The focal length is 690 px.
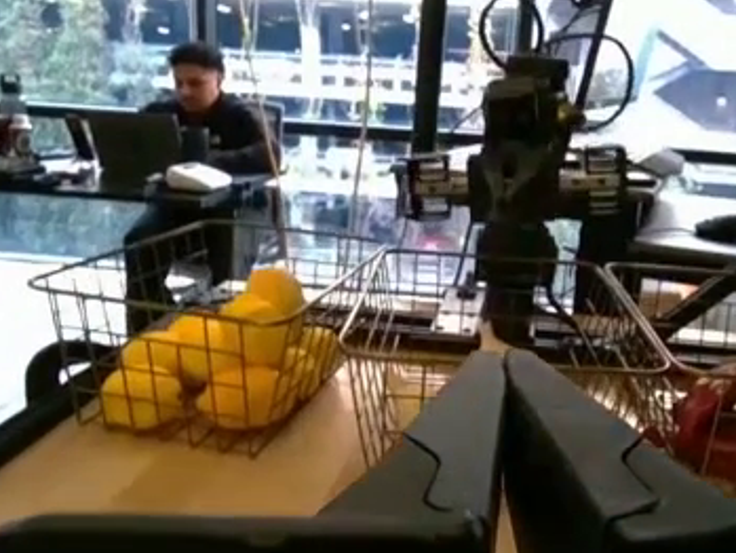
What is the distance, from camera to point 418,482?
2.58 inches

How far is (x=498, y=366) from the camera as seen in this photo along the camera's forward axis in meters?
0.100

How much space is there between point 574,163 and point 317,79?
121.71 inches

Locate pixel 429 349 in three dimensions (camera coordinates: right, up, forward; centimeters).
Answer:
(7.0, -8.0, 75.7)

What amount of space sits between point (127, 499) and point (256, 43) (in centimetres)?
330.5

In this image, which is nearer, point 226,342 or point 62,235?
point 226,342

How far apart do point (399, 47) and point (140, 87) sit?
4.395ft

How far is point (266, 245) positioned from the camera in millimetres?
2736

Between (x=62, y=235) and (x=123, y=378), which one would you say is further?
(x=62, y=235)

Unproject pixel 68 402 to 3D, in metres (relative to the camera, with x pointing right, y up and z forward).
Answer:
(-0.249, -0.105, 0.606)

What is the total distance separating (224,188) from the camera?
218.3 cm

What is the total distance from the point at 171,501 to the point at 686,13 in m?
3.491

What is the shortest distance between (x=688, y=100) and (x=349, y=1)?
5.826ft

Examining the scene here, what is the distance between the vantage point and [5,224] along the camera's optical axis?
395.8 cm

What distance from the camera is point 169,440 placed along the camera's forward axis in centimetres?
56.7

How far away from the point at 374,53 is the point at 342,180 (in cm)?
65.7

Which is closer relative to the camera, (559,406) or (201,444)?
(559,406)

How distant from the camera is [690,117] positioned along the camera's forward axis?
329.1cm

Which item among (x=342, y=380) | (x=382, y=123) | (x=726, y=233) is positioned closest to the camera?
(x=342, y=380)

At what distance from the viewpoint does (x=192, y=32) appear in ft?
11.508

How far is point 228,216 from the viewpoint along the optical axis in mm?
2389

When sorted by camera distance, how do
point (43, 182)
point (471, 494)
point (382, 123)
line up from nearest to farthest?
point (471, 494) → point (43, 182) → point (382, 123)

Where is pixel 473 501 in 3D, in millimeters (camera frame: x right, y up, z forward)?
(10, -20, 62)
